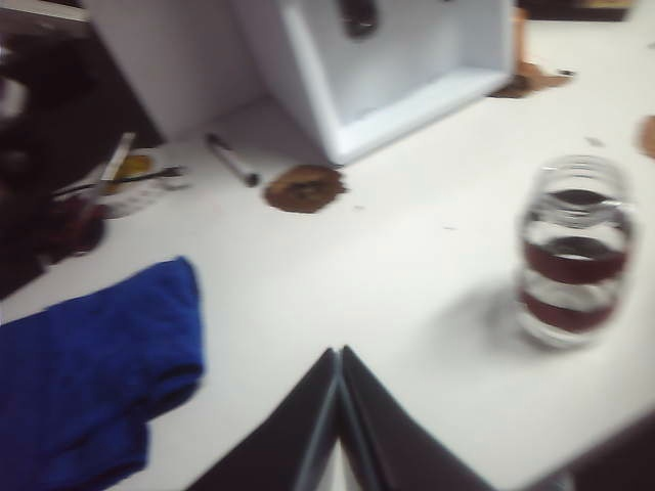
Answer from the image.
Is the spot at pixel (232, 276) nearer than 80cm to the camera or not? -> yes
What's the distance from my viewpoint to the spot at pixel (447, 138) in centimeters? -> 53.7cm
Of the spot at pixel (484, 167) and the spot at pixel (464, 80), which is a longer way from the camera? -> the spot at pixel (464, 80)
